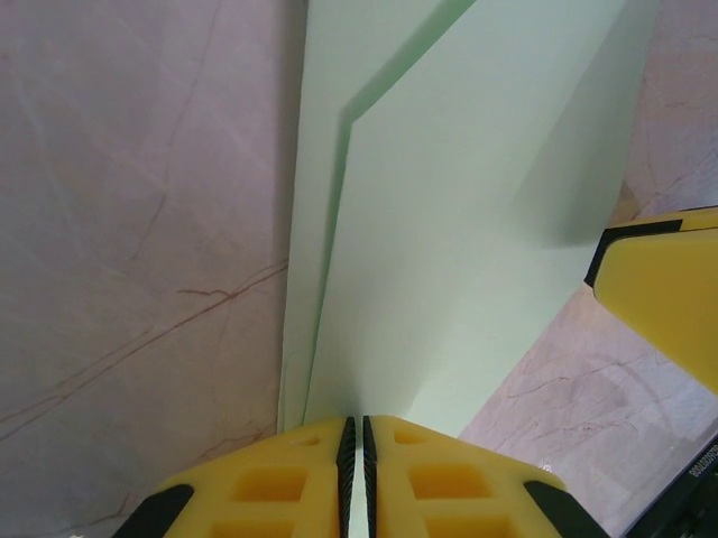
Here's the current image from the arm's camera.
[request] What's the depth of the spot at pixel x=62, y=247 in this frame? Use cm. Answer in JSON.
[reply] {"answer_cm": 5.2}
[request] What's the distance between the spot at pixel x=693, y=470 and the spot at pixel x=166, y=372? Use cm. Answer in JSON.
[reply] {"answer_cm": 41.6}
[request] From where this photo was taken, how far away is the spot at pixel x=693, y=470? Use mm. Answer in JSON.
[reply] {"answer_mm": 332}
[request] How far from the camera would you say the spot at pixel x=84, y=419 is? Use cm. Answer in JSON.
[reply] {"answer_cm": 6.1}
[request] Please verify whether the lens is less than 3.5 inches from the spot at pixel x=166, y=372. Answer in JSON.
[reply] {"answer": true}
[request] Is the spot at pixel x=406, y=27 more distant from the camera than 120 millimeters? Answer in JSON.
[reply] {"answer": false}
